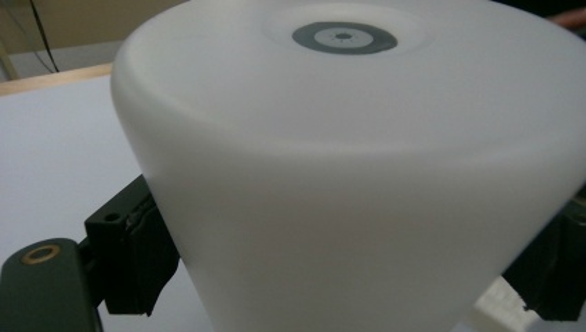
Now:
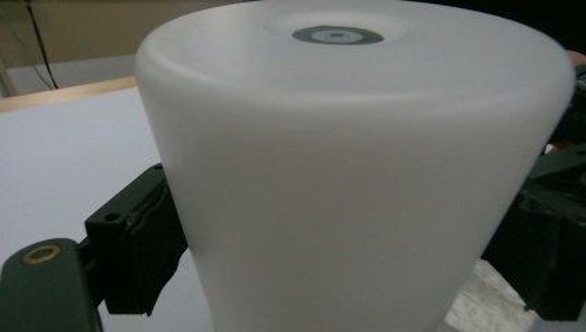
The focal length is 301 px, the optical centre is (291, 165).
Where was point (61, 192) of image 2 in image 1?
[56, 178]
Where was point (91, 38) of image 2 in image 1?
[92, 22]
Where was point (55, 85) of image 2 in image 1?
[57, 68]
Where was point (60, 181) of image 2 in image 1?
[54, 166]
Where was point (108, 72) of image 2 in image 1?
[110, 58]
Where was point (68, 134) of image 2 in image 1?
[63, 119]
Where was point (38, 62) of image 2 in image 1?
[39, 48]
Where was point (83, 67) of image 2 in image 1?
[85, 52]
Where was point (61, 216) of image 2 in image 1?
[55, 201]
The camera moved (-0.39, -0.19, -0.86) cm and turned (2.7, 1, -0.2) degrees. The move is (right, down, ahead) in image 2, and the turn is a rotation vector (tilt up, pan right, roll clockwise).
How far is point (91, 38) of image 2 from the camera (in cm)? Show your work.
In image 1: (92, 22)
Lens distortion: small
Corrected for the turn = (92, 22) rotated by (-2.7, -1, 0.2) degrees = (89, 37)
Disparity in x = 89 - 91 = -2 px, too small to triangulate
Depth: about 132.7 cm
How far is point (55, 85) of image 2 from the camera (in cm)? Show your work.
In image 1: (57, 68)
Lens distortion: small
Corrected for the turn = (57, 68) rotated by (-2.7, -1, 0.2) degrees = (52, 81)
Disparity in y = 81 - 85 = -4 px, too small to triangulate
Depth: about 131.7 cm
